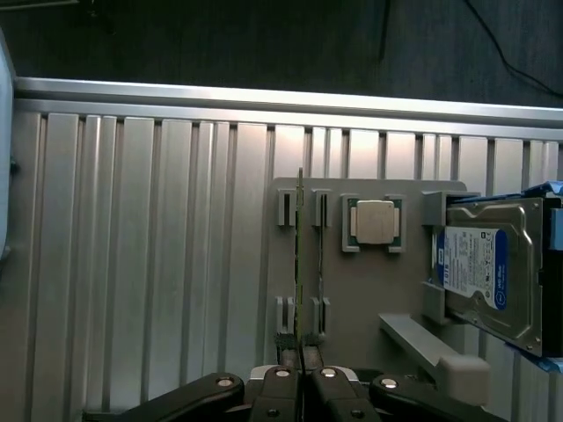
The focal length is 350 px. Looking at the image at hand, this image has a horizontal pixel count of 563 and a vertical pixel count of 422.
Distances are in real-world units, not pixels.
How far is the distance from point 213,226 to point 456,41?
1330mm

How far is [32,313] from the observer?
0.36 metres

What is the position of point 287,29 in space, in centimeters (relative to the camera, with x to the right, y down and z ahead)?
(2.3, -66.7, 123.5)

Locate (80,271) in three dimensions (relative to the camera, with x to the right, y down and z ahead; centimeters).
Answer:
(-20.9, 5.9, 35.9)

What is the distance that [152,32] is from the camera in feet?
3.98

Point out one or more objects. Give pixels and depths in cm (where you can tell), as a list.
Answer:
- ram [301, 254]
- silver processor chip [376, 222]: 34.7 cm
- ribbed metal table [133, 264]: 36.0 cm
- hard drive [479, 272]: 27.4 cm

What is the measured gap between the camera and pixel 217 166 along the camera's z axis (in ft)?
1.20

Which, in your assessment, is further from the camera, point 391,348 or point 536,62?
point 536,62

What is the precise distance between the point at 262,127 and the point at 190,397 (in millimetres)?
311

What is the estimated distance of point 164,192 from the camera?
0.36m

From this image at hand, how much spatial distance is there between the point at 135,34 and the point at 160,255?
1154 millimetres

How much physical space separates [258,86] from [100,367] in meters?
1.07

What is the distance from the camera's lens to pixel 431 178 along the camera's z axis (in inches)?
14.59

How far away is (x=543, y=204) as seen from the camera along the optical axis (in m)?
0.21

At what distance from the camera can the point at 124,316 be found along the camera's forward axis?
359mm

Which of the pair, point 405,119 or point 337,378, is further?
point 405,119

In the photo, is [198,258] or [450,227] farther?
[198,258]

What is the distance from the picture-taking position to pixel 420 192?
0.36 m
